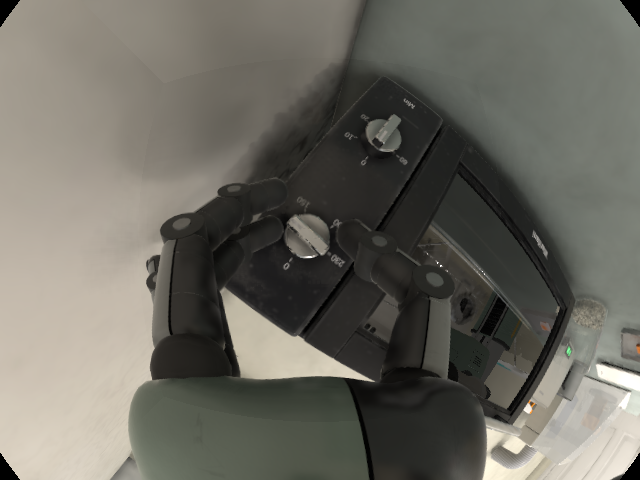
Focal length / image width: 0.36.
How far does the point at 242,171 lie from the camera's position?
0.207 metres

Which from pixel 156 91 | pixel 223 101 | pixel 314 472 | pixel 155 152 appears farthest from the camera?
pixel 223 101

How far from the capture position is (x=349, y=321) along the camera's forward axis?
163 mm

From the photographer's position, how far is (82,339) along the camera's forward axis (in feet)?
0.298

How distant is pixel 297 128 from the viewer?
0.830 ft

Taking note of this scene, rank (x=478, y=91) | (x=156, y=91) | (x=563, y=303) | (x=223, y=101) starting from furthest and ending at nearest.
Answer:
(x=563, y=303) > (x=478, y=91) > (x=223, y=101) > (x=156, y=91)

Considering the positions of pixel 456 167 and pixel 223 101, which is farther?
pixel 456 167

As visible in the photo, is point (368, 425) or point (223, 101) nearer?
point (368, 425)

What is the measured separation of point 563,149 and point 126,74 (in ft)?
0.975

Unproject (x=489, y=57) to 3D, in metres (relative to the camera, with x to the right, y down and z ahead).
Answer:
(0.134, -0.144, 0.106)

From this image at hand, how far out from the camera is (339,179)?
0.560 feet

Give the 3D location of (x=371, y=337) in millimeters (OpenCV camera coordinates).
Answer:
(40, 76, 168)

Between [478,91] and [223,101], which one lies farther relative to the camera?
[478,91]

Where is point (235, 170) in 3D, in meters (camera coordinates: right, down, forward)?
(-0.076, -0.062, 0.192)

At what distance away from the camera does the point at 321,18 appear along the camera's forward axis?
0.375 feet

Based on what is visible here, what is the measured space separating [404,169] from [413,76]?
0.109m

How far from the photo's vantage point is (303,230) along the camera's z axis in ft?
0.462

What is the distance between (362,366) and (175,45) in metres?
0.226

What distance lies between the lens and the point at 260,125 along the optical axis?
6.86 inches

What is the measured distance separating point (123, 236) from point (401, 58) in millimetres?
270

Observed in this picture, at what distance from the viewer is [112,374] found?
0.494 ft

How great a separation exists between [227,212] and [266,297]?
9.0 centimetres

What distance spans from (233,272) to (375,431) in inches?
3.64
